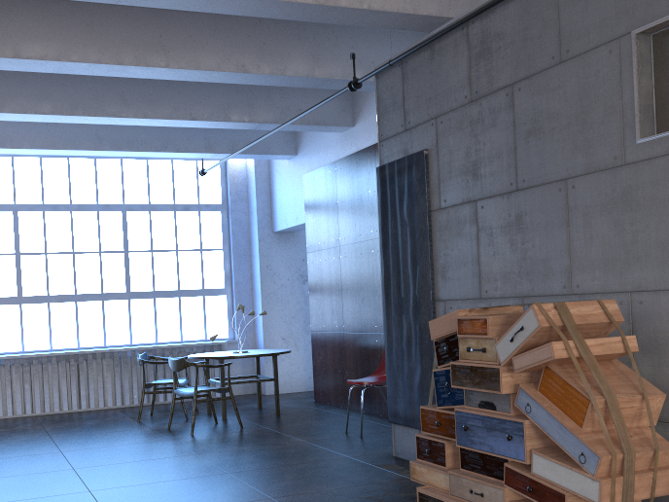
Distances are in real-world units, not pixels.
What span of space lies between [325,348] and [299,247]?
251 centimetres

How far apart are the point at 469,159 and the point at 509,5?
3.50ft

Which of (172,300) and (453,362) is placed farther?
(172,300)

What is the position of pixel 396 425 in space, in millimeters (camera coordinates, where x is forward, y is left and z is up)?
(7332, -533, -1505)

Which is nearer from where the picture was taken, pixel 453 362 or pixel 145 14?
pixel 453 362

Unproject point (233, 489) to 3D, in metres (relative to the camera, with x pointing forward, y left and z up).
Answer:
(6.32, 0.75, -1.78)

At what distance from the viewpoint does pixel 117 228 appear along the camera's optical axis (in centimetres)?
1295

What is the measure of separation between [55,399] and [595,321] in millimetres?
9533

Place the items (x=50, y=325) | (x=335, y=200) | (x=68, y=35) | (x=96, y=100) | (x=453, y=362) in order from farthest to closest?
(x=50, y=325) > (x=335, y=200) > (x=96, y=100) > (x=68, y=35) > (x=453, y=362)

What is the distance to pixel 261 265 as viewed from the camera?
13247mm

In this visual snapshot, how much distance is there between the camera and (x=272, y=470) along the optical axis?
701cm

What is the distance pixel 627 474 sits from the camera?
389 cm

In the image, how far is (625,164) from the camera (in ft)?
15.6

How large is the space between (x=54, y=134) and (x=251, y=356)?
12.4 feet

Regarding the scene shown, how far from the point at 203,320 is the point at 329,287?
292 centimetres

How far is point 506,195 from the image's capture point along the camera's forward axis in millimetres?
5790

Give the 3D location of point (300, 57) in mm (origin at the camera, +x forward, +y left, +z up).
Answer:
(8138, 312, 1780)

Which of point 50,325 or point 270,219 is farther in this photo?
point 270,219

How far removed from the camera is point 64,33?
24.0ft

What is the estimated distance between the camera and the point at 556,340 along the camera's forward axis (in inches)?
172

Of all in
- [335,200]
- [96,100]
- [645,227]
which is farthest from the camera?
[335,200]

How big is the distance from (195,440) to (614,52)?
5.89m

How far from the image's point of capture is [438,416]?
5.31 metres
